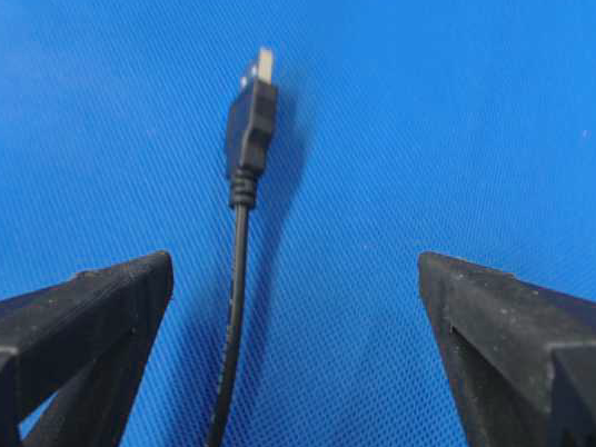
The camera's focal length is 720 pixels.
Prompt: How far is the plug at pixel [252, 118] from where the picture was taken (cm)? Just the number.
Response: 17.3

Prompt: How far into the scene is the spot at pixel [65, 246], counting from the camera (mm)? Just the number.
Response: 182

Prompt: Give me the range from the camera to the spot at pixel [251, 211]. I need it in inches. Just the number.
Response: 7.3

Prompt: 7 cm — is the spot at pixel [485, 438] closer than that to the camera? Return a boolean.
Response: False

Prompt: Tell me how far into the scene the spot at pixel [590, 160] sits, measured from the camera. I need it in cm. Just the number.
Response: 19.5

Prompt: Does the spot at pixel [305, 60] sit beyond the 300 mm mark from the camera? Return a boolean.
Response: False

